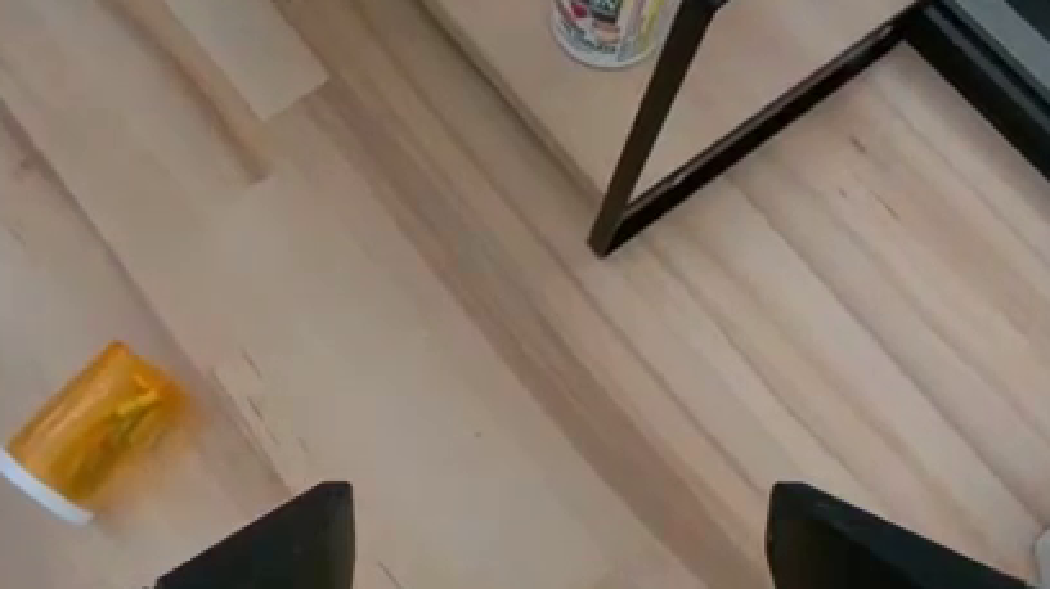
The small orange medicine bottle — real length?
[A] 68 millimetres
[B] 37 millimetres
[A]
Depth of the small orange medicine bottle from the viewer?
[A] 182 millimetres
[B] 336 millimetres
[B]
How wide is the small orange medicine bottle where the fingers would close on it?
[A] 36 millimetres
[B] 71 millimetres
[A]
